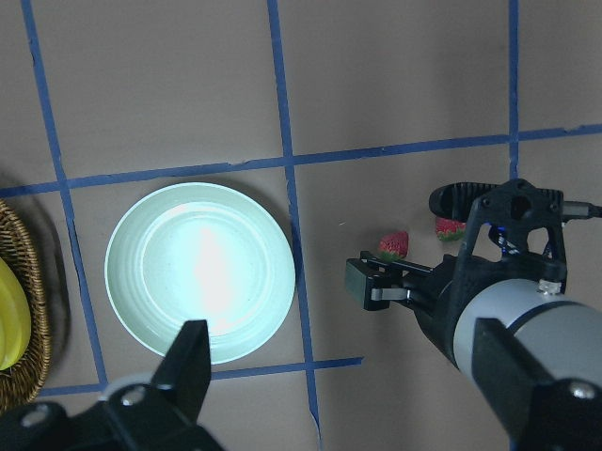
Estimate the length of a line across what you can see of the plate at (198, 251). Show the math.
Physical size ≈ 19.7 cm
Edges: (105, 256), (294, 286)
Apparent size = √((294 - 105)² + (286 - 256)²) = 191 px
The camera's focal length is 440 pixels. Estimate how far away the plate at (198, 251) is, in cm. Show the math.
Distance = focal length × physical size / apparent size = 440 × 19.7 / 191 = 45.4 cm
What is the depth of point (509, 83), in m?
0.451
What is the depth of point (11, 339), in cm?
44.3
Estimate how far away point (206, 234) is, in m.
0.465
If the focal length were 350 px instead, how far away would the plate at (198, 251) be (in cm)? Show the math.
Distance = focal length × physical size / apparent size = 350 × 19.7 / 191 = 36.1 cm
